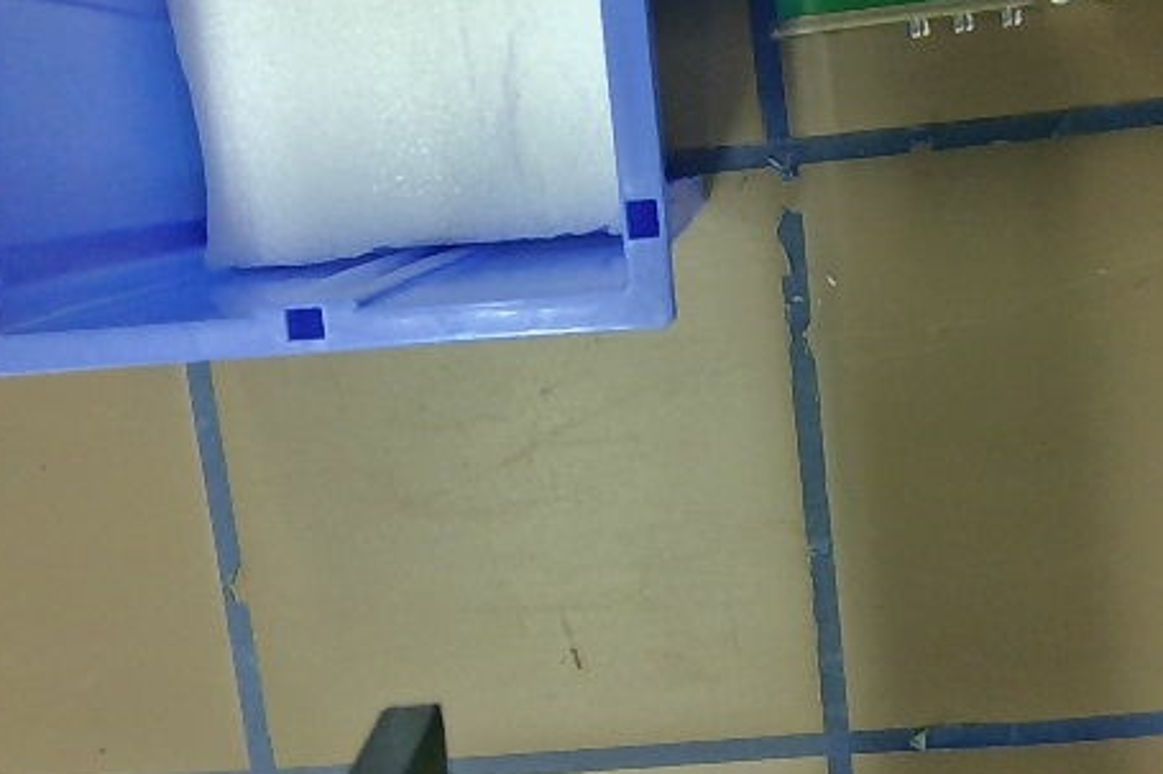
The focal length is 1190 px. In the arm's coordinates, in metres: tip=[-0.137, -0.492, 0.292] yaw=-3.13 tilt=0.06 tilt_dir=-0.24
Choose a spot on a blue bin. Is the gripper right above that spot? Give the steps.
Blue bin: at (54, 95)
Where the gripper would land: (789, 374)
Error right in the image: about -0.223 m
Error up in the image: about 0.106 m
Image right, in the arm's axes = (cos(yaw), sin(yaw)) = (cos(-3.13), sin(-3.13)) = (-1.000, -0.012)
Image up, in the arm's axes = (-sin(yaw), cos(yaw)) = (0.012, -1.000)
Move = error right * image right + error up * image up = -0.223 * (-1.000, -0.012) + 0.106 * (0.012, -1.000) = (0.224, -0.103) m
New position = tip + move = (-0.137, -0.492) + (0.224, -0.103) = (0.087, -0.595) m
Distance to move = sqrt(0.224^2 + (-0.103)^2) = 0.247 m
Lined up (within 0.02 m)? 0.247 >= 0.02, so no
